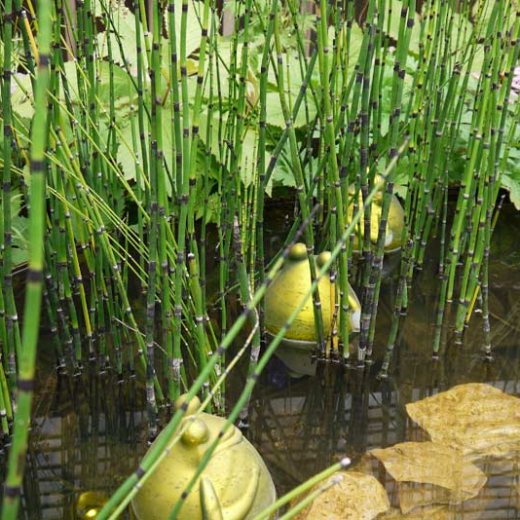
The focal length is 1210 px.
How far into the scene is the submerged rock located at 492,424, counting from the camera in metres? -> 1.35
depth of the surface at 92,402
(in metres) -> 1.39
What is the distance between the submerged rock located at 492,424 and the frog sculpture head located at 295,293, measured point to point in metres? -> 0.28
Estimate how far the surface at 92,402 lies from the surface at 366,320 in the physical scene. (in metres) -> 0.33
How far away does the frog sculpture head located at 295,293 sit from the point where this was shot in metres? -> 1.44
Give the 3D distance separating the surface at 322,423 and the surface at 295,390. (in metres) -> 0.07
